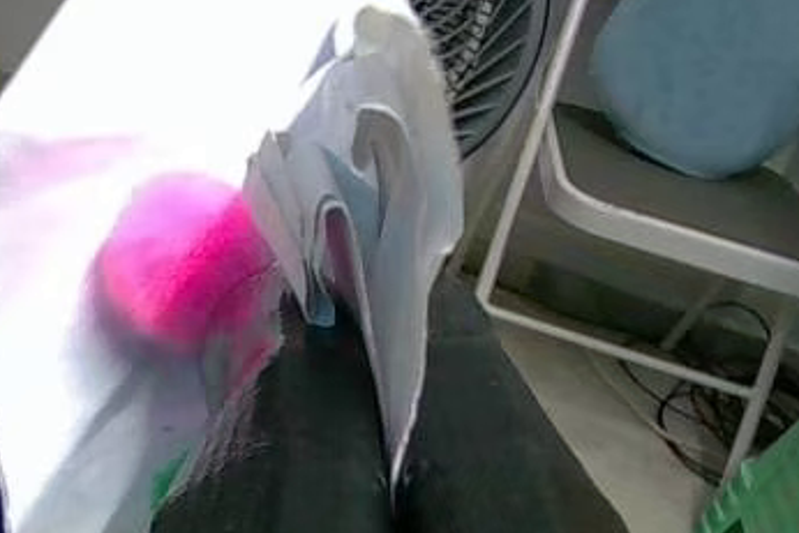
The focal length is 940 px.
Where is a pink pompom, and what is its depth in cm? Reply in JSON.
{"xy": [183, 257], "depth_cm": 11.2}
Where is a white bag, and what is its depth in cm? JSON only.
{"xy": [271, 77], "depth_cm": 12.6}
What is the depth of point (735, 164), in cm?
119.0
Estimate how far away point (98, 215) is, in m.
0.116
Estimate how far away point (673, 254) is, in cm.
106.5
